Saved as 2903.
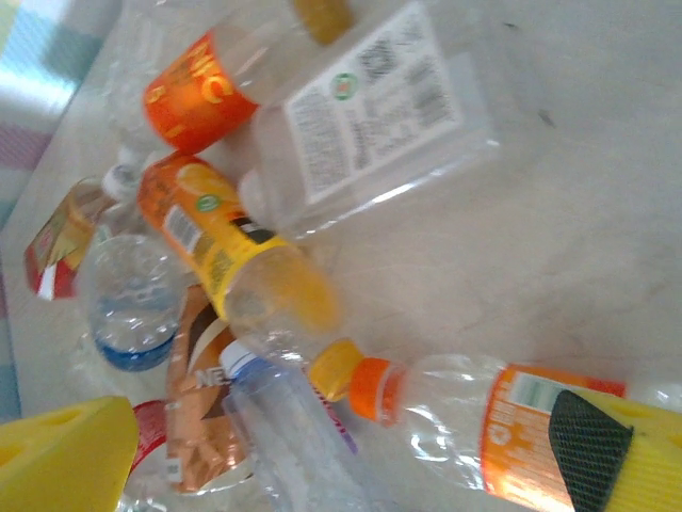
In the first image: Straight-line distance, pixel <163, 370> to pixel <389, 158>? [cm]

31.5 cm

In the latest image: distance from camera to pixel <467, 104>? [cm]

16.1 cm

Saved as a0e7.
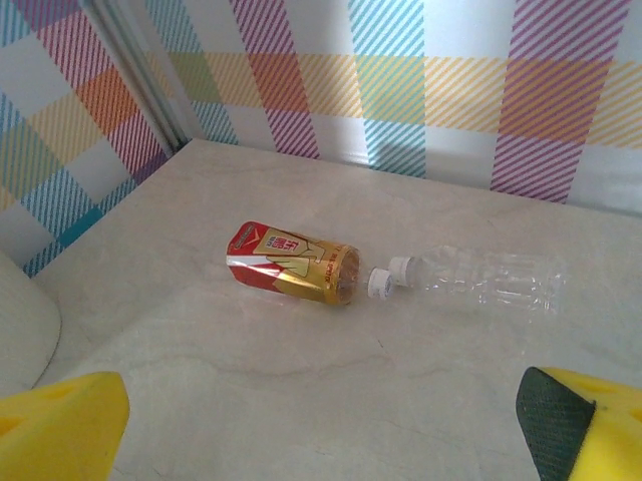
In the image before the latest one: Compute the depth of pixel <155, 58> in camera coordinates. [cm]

30.2 cm

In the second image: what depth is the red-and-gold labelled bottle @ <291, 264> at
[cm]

41.0 cm

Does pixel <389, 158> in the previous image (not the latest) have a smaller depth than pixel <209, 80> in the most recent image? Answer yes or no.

yes

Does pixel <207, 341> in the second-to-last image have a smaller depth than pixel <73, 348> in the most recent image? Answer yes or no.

yes

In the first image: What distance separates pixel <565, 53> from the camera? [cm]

18.7 cm

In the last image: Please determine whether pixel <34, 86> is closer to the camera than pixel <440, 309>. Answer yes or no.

no

